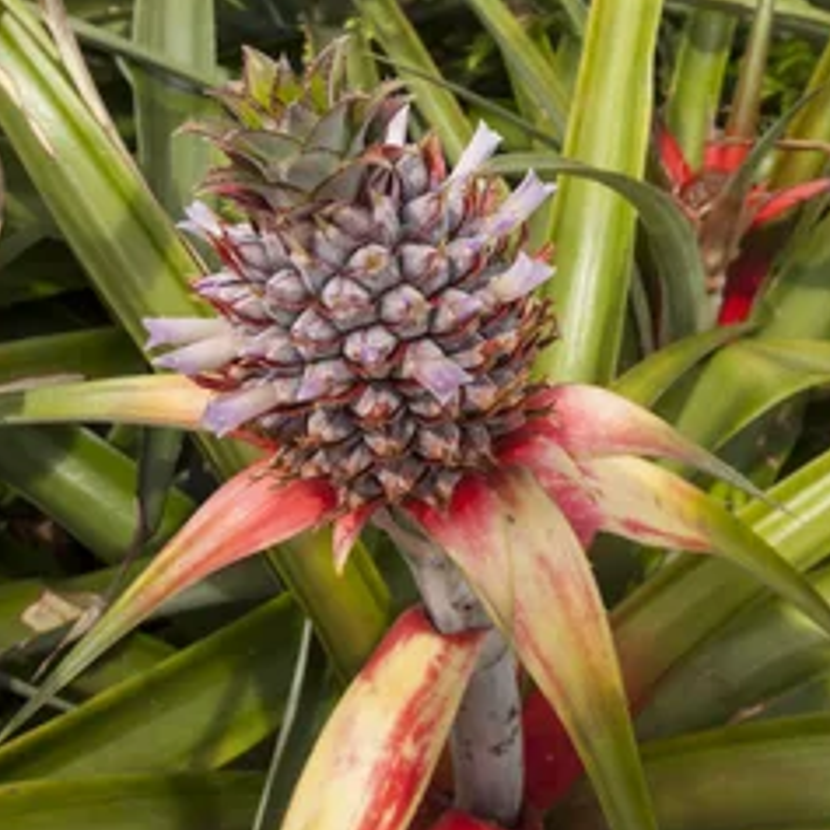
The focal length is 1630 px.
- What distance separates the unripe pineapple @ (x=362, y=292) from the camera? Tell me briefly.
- Depth: 0.312 metres.
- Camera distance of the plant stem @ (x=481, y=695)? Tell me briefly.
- I'd say 0.363 metres.
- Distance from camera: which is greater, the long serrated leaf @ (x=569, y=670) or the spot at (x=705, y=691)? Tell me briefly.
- It's the spot at (x=705, y=691).
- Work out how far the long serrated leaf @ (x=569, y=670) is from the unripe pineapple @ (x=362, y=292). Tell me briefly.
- It comes to 0.080 metres.
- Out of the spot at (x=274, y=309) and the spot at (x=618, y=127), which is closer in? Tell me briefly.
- The spot at (x=274, y=309) is closest.
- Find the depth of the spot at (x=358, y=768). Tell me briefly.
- It's 0.328 metres away.
